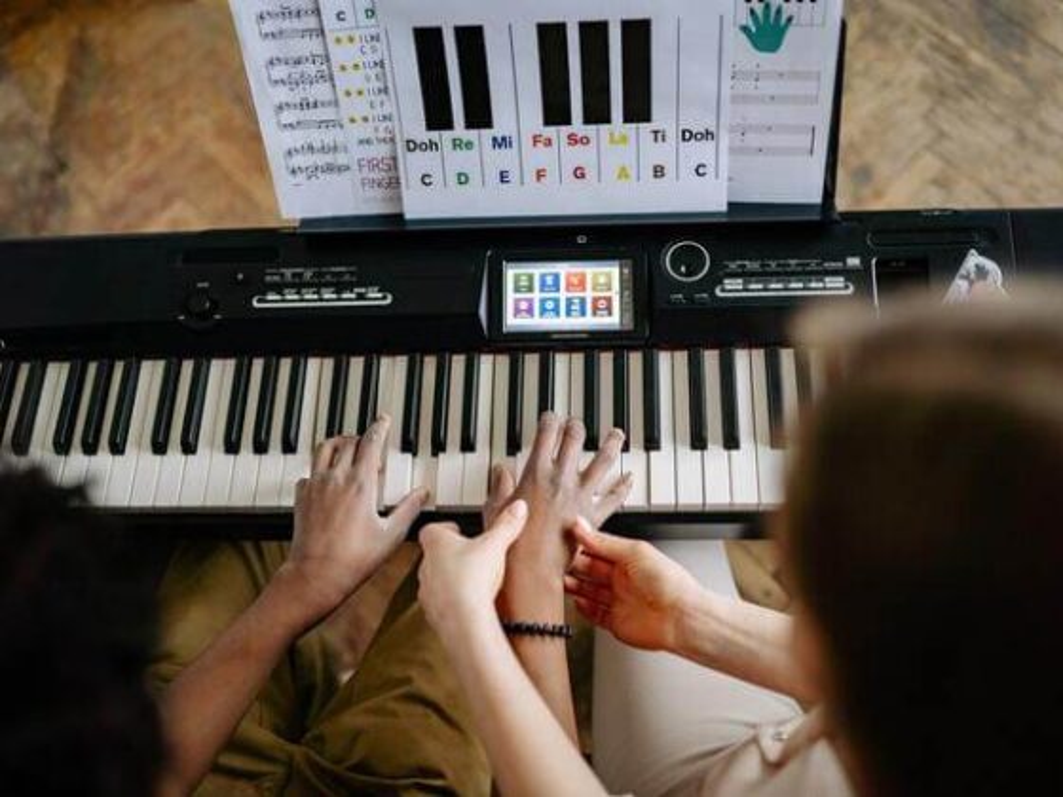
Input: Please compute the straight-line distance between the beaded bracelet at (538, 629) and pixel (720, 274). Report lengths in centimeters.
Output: 36.6 centimeters
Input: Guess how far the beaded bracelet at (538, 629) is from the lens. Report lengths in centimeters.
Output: 147.2 centimeters
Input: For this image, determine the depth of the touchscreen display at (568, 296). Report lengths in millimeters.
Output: 1593 millimeters
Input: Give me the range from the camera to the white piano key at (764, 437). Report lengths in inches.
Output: 60.9 inches
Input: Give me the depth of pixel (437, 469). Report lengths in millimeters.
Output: 1573 millimeters
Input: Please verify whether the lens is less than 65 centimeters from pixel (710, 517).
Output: no
